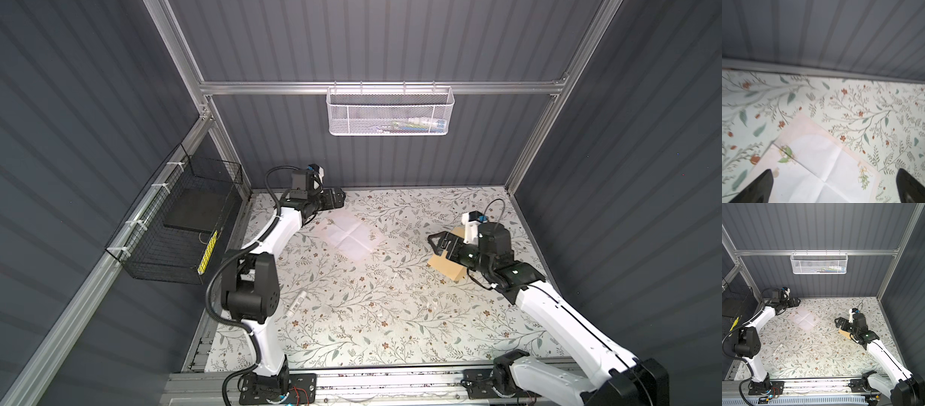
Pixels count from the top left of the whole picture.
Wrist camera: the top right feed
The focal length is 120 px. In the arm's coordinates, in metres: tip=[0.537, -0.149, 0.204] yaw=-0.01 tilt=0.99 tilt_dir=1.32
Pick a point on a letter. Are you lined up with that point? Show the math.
Letter: at (822, 176)
Spot straight below the gripper: (801, 176)
Gap right in the image ~ 0.044 m
Gap up in the image ~ -0.002 m
Image right, in the arm's axes = (cos(yaw), sin(yaw)) = (cos(-0.01), sin(-0.01)) = (1.000, -0.010)
Image up, in the arm's axes = (-sin(yaw), cos(yaw)) = (0.010, 1.000)
Move = gap right * image right + gap up * image up = 0.044 * (1.000, -0.010) + (-0.002) * (0.010, 1.000) = (0.044, -0.002) m
Goal = tip + move = (0.537, -0.149) + (0.044, -0.002) = (0.581, -0.151) m
Length of the move = sqrt(0.044**2 + (-0.002)**2) = 0.044 m
Lined up (within 0.02 m)? 0.044 >= 0.02, so no
